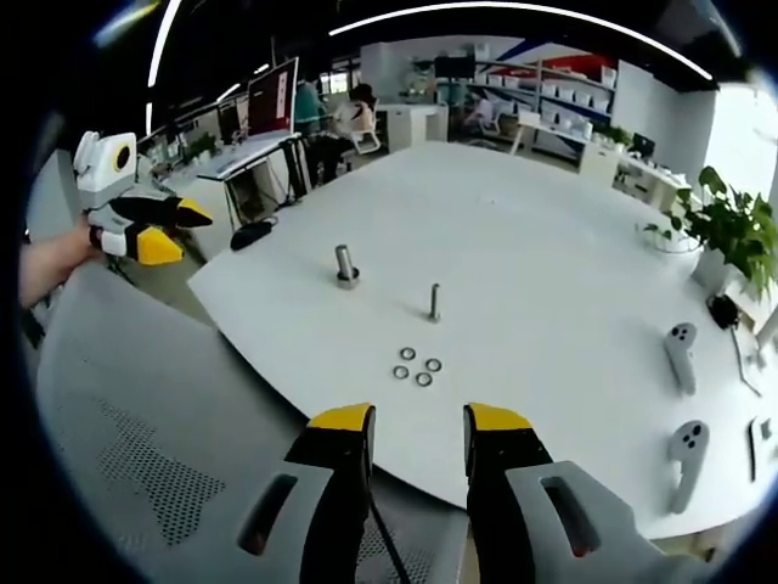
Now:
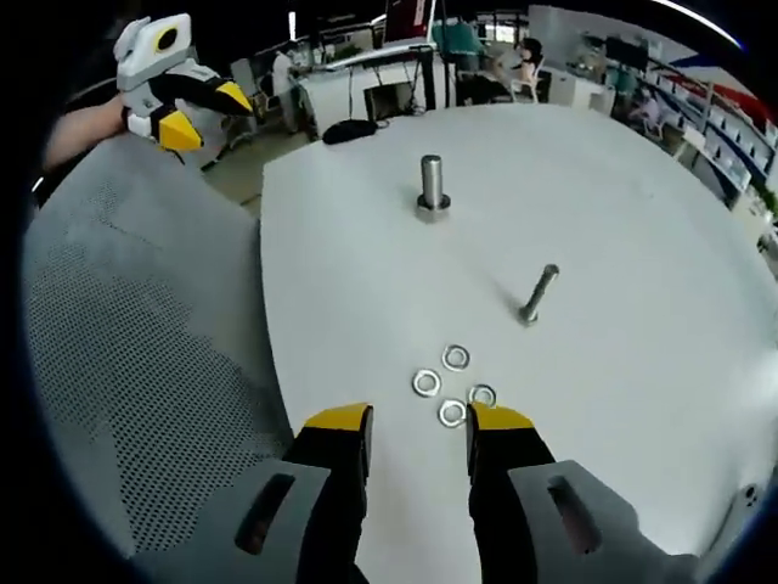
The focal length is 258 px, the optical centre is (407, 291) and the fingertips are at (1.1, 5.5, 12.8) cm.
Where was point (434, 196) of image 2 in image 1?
[348, 271]
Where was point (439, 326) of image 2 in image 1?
[384, 344]
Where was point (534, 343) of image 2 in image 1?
[445, 329]
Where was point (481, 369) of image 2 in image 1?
[424, 353]
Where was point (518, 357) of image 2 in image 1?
[440, 339]
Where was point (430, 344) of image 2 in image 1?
[389, 354]
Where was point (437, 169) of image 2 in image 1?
[346, 253]
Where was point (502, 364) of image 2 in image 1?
[433, 346]
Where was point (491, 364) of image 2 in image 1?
[427, 348]
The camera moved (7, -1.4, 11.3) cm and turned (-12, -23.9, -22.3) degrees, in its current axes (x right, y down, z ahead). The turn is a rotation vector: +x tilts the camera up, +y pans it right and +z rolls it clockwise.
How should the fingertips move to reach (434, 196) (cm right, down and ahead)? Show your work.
Match in image 1: (348, 271)
Lens distortion: small
With the camera's turn undone = (348, 271) rotated by (12, 23.9, 22.3) degrees = (478, 215)
Shift in x = 478 - 434 = 44 px
Pixels from centre = 478 - 407 = 71 px
Depth = (focal length * move right - pixels from centre * move ahead) / shift = (258 * 7 - 71 * 11.3) / 44 = (1806 - 802.3) / 44 = 1003.7 / 44 = 22.8 cm
Right of the camera ≈ 2.5 cm
Down from the camera ≈ -8.8 cm
Offset = (right, down, depth) - fingertips = (2.5, -8.8, 22.8) - (1.1, 5.5, 12.8) = (1.4, -14.3, 10.0) cm
Between the fingers? no
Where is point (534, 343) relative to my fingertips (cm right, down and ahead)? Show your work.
Match in image 1: (445, 329)
Lens distortion: too large to triangulate
Estimated depth ≈ 16.8 cm
Right of the camera ≈ 9.1 cm
Down from the camera ≈ 3.8 cm
Offset = (right, down, depth) - fingertips = (9.1, 3.8, 16.8) - (1.1, 5.5, 12.8) = (8.0, -1.7, 4.0) cm
Between the fingers? no
